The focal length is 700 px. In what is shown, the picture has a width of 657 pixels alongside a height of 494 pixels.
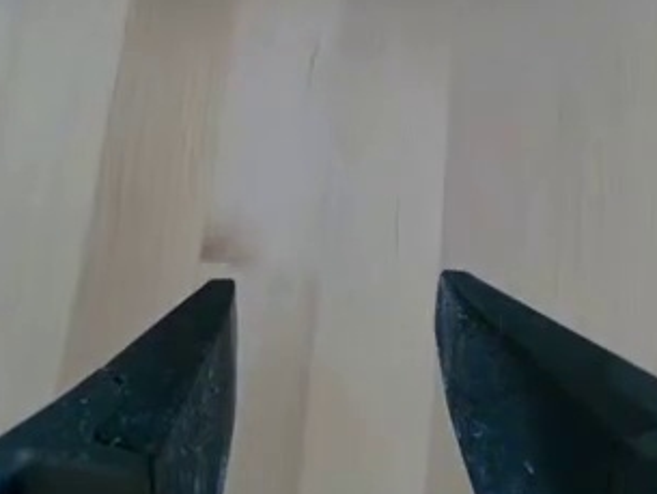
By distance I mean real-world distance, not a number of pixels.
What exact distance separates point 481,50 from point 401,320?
12.1cm

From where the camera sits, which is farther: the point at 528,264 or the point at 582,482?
the point at 528,264

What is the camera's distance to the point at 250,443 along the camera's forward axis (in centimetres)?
26.1

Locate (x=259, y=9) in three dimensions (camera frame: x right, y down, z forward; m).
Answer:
(-0.030, -0.103, 0.296)

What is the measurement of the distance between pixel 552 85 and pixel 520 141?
0.030 m

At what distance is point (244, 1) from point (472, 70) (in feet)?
0.337

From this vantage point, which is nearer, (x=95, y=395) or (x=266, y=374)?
(x=95, y=395)

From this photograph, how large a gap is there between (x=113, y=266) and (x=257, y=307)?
0.059 metres

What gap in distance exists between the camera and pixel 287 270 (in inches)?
10.81

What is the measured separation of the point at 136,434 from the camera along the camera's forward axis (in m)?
0.062

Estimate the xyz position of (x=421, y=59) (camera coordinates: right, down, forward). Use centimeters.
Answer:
(3.9, -8.0, 29.8)

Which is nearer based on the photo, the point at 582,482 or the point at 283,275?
the point at 582,482

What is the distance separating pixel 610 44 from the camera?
30.8 cm

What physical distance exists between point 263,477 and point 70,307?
9.7 cm

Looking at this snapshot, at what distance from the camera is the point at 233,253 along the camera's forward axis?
0.274 meters

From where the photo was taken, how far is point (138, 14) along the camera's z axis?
290 millimetres

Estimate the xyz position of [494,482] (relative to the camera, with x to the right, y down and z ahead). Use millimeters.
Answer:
(20, 29, 90)

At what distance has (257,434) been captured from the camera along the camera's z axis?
0.261 meters

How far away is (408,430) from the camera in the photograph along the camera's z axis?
26.7 cm

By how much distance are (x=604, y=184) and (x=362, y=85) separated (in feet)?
0.349

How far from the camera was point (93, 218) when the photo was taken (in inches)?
10.66
